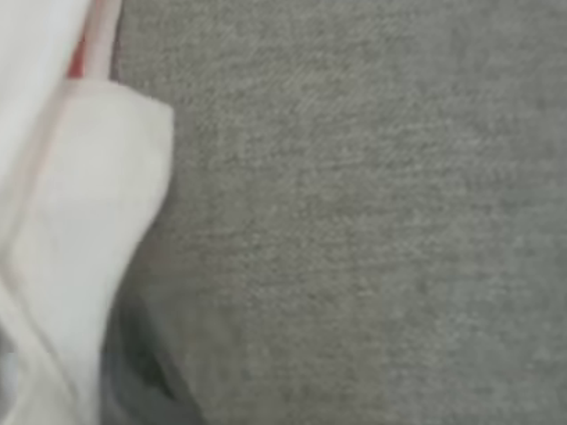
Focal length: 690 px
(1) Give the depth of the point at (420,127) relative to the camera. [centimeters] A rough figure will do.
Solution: 11 cm.
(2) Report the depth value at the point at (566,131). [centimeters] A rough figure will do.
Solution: 11 cm.
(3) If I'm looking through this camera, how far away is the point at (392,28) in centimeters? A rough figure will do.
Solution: 11 cm.
